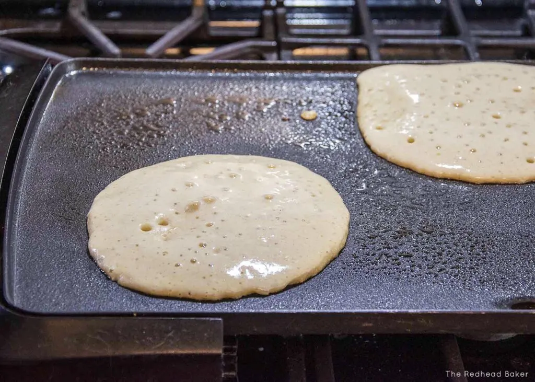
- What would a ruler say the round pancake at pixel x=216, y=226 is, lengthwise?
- 140 mm
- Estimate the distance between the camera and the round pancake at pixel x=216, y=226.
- 487 mm
